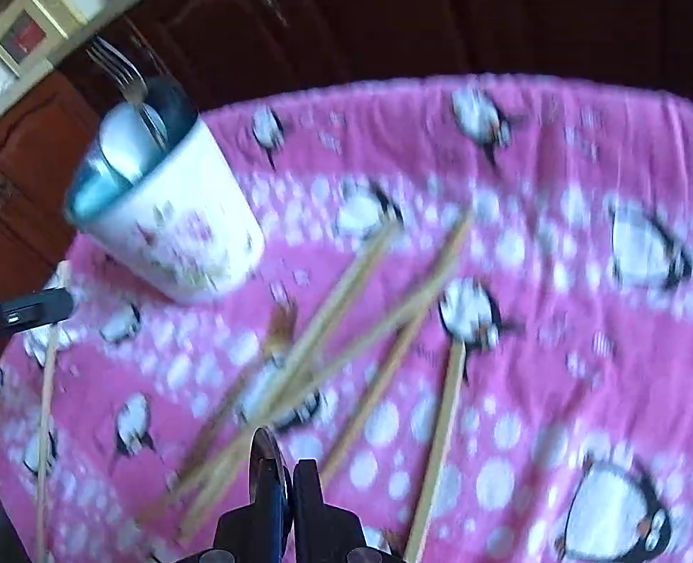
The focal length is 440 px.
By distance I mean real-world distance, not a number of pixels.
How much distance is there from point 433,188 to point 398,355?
0.13 metres

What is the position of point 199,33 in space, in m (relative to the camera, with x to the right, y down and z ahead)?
(-0.321, -0.623, 0.901)

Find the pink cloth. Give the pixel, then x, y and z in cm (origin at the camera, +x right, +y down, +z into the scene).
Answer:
(626, 355), at (14.0, 2.9, 18.2)

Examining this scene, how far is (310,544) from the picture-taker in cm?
7.5

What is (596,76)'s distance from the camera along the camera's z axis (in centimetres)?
69.1

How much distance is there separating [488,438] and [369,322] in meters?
0.10

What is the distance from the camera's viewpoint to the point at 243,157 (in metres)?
0.39

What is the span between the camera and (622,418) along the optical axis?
0.16 meters

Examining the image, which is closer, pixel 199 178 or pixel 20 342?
pixel 199 178

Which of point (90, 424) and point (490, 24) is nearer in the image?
point (90, 424)

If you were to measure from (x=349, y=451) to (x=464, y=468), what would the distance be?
5.8 cm

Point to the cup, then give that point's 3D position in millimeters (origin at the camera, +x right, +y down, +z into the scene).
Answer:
[180,242], at (-107, -28, 271)

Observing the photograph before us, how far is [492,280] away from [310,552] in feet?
0.64

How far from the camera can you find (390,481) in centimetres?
18.5

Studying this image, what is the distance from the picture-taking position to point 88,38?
0.94 meters

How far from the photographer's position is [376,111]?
0.32m

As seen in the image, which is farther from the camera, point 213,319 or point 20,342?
point 20,342

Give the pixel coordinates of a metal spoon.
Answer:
(262, 451)

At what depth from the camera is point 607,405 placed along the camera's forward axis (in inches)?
6.70

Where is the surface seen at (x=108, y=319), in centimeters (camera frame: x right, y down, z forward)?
(-21.6, 2.9, 35.7)
